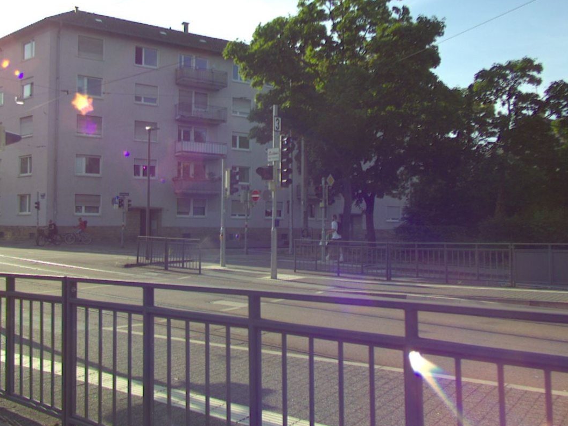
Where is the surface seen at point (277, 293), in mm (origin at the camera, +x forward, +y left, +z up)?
(12577, 193, -1803)

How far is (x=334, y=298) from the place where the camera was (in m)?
12.0

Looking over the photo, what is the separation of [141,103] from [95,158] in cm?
577

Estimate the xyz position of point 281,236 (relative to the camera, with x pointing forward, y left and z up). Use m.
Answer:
(48.69, 0.33, -2.00)

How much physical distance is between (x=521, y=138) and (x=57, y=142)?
2899 centimetres

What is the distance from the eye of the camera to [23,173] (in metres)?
39.1

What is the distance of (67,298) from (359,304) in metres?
6.09

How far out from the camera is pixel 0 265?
1891 cm

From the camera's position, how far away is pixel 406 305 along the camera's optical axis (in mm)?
11039

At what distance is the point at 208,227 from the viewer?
1739 inches

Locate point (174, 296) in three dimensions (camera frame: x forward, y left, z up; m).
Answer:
(11.51, 2.39, -1.77)

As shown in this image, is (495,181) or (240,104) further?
(240,104)

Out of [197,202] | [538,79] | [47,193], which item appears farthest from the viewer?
[197,202]

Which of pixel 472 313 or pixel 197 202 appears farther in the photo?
pixel 197 202

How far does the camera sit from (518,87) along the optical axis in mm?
23861

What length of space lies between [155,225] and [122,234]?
27.6 ft

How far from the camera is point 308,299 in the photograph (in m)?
11.6

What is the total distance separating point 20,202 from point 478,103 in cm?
3209

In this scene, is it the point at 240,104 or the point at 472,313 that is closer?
the point at 472,313

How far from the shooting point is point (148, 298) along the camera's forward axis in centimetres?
1126

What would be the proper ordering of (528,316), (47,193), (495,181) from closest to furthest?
(528,316) → (495,181) → (47,193)

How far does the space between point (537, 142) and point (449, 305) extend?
14622mm

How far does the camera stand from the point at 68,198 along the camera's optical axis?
122 ft
